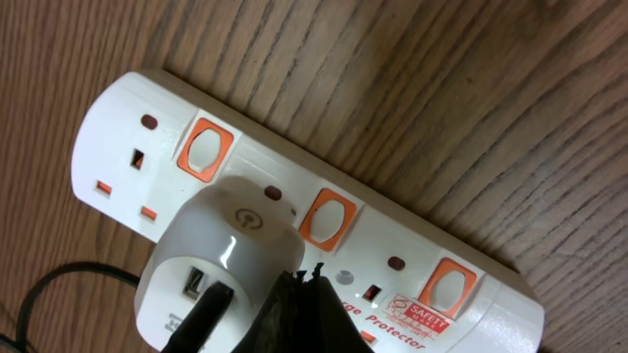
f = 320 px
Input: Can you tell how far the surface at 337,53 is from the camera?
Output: 4.8 in
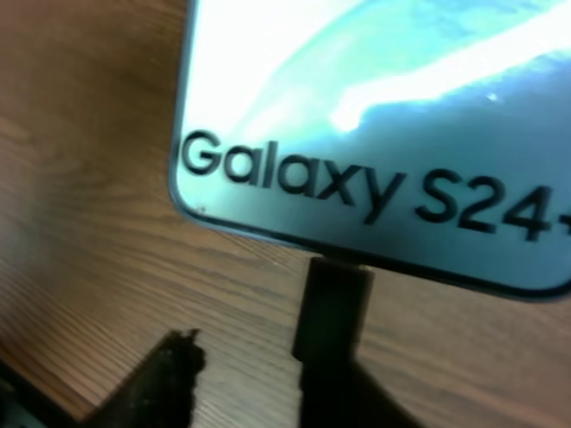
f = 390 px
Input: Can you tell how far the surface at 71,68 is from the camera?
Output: 13.7 in
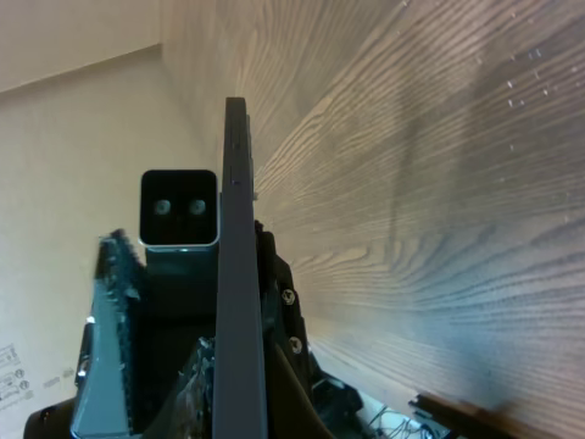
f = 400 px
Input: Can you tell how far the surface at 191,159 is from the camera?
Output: 35.3 in
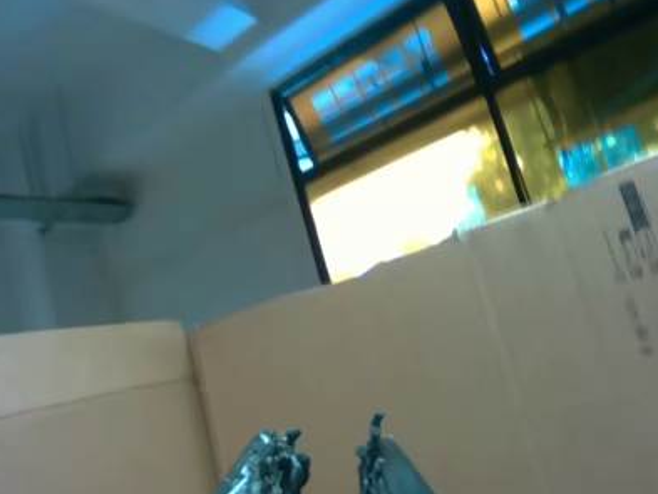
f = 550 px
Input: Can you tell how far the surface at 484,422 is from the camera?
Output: 32.9 in
